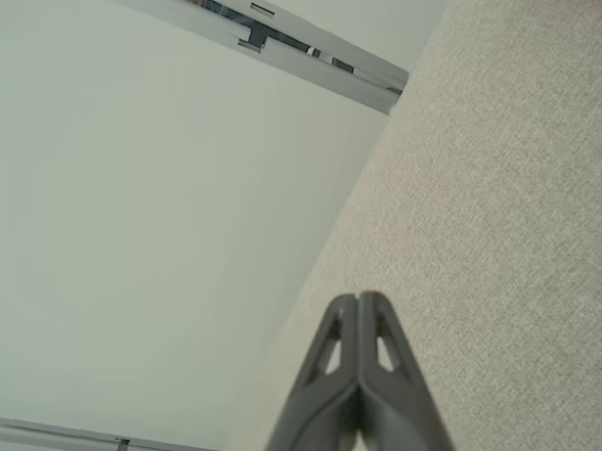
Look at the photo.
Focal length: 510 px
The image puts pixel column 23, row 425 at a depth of 46.1 inches.
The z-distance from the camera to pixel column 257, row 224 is 37.4 inches.
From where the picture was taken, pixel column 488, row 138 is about 11.1 inches away.
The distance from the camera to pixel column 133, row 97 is 32.2 inches.
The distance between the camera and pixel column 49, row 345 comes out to 41.6 inches.
